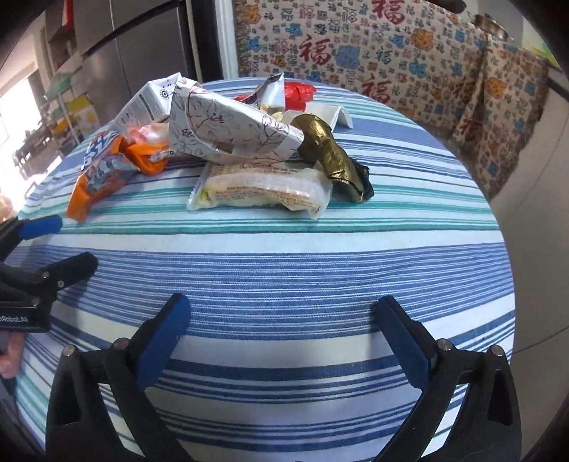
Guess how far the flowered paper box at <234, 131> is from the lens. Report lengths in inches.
I'd estimate 4.5 inches.

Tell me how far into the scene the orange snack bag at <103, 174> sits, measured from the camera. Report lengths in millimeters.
About 127 millimeters.

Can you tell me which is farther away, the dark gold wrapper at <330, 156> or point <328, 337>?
The more distant is the dark gold wrapper at <330, 156>.

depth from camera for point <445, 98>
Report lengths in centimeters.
Its depth is about 55.8 centimeters.

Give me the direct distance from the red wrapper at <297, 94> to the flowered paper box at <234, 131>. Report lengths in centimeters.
18.7 centimeters or so.

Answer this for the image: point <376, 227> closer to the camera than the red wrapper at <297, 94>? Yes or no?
Yes

